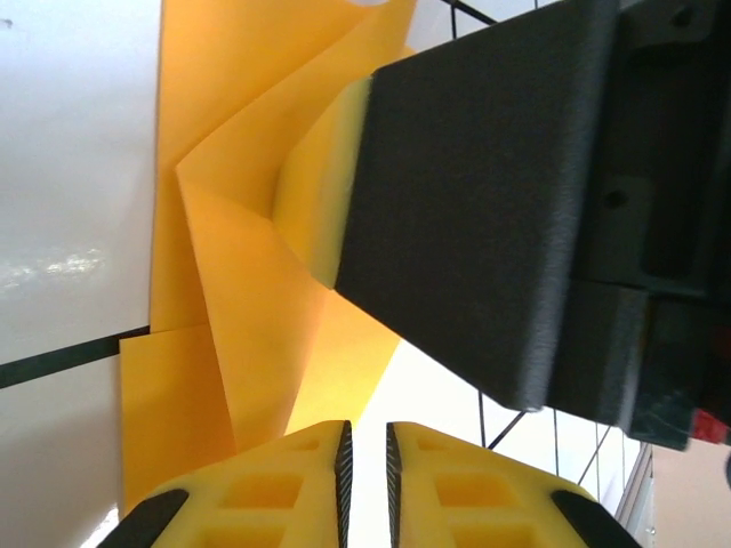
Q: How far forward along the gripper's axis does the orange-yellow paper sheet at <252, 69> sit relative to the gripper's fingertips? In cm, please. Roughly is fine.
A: 5
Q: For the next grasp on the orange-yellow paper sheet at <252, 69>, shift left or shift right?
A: left
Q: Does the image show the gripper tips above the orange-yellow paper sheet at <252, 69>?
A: no
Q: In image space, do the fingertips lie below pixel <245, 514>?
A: no
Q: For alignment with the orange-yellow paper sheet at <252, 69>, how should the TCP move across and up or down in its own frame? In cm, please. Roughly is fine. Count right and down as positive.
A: -3, -7
